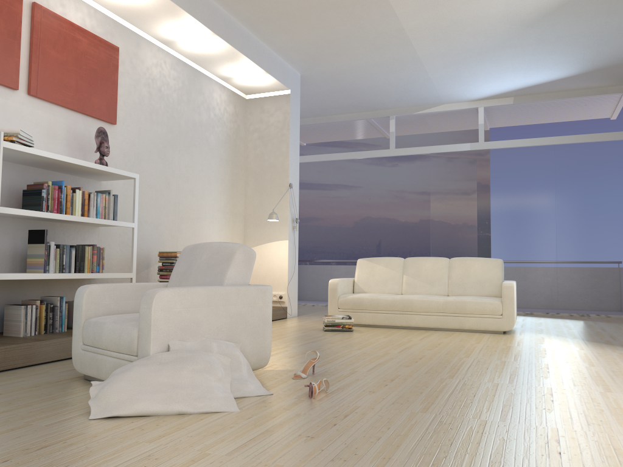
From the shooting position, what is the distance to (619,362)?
4.10 metres

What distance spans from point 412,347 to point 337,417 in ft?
7.98

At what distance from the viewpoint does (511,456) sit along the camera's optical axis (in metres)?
1.99

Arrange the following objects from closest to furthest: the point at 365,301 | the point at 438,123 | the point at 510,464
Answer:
the point at 510,464 < the point at 365,301 < the point at 438,123

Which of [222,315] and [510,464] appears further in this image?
[222,315]

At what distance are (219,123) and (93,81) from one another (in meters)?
2.29

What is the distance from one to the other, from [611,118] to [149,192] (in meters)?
8.37

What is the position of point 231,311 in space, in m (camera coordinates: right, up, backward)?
(-0.47, -0.46, -3.15)

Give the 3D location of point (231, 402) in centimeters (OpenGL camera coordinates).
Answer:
(-39, -82, -263)

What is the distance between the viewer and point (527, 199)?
882 centimetres

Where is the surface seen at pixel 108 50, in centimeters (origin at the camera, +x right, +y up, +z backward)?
(-200, 180, -531)

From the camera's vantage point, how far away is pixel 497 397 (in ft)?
9.56

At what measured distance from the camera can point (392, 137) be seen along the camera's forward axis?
973 centimetres

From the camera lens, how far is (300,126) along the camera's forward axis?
1066 centimetres

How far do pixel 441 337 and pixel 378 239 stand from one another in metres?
9.47

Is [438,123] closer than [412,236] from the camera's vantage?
Yes

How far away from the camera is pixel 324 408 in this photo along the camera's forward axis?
2644mm

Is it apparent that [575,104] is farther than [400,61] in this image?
Yes

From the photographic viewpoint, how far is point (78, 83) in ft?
16.2

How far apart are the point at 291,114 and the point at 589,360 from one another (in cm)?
505

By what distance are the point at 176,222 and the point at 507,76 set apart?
530cm

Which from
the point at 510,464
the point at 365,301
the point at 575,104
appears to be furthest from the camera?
the point at 575,104

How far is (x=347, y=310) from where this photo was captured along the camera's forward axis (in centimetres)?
655
